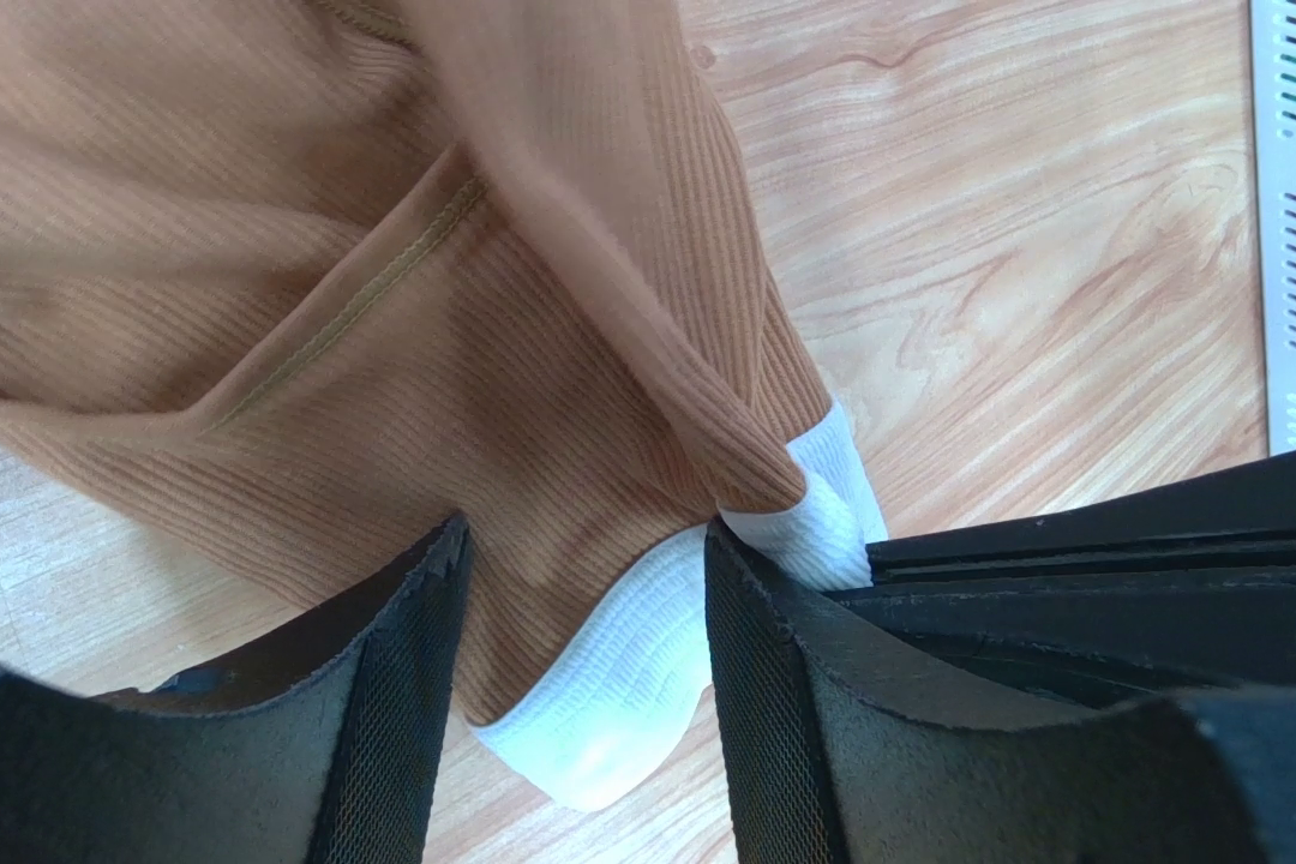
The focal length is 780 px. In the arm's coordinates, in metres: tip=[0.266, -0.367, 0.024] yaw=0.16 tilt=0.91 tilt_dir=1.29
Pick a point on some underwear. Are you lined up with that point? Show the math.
Underwear: at (348, 271)
Where the gripper would land if it went straight down: (582, 538)
Gap right in the image ≈ -0.044 m
Gap up in the image ≈ 0.048 m
Image right, in the arm's axes = (cos(yaw), sin(yaw)) = (cos(0.16), sin(0.16)) = (0.987, 0.159)
Image up, in the arm's axes = (-sin(yaw), cos(yaw)) = (-0.159, 0.987)
Move = gap right × image right + gap up × image up = -0.044 × (0.987, 0.159) + 0.048 × (-0.159, 0.987) = (-0.051, 0.040) m
Target = tip + move = (0.266, -0.367) + (-0.051, 0.040) = (0.215, -0.327) m
Length of the move = √((-0.051)² + 0.040²) = 0.065 m
Lined up (within 0.02 m)? 0.065 ≥ 0.02, so no
